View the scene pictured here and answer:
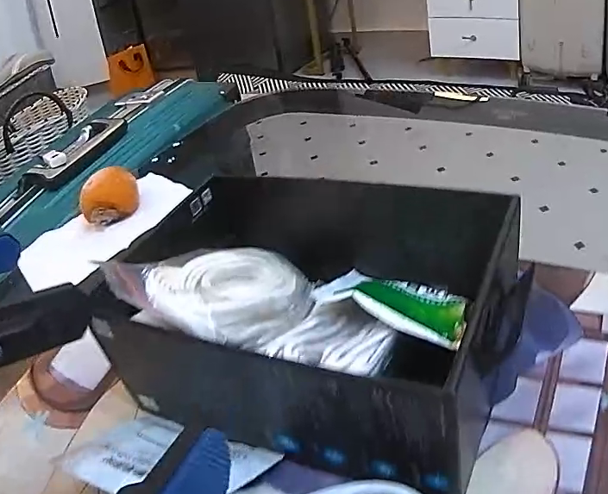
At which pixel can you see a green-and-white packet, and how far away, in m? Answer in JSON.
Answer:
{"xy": [413, 304], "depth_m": 0.240}

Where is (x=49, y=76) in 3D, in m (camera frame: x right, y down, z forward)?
(-1.020, -0.650, 1.810)

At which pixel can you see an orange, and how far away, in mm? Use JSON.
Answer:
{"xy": [109, 196], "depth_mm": 450}

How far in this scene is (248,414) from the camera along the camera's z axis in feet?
0.69

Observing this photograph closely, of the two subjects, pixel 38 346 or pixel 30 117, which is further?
pixel 30 117

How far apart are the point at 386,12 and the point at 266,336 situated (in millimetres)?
2428

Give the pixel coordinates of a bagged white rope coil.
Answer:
[223, 287]

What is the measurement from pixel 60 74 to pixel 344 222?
361.7 centimetres

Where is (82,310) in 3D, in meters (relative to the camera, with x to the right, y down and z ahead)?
(-0.076, 0.019, 0.167)

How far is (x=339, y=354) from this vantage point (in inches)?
8.23

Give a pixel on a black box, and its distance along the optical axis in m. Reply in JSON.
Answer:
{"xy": [335, 403], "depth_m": 0.174}

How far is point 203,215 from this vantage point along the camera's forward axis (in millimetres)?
304

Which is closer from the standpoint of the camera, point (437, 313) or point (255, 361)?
point (255, 361)

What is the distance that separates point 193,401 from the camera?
228mm

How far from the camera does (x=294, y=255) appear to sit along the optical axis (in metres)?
0.31

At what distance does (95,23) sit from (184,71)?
0.78 metres

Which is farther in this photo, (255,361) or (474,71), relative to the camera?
(474,71)

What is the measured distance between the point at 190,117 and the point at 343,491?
0.69m

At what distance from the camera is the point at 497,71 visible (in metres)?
1.87

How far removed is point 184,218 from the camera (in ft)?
0.96

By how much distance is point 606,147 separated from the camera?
16.05 inches
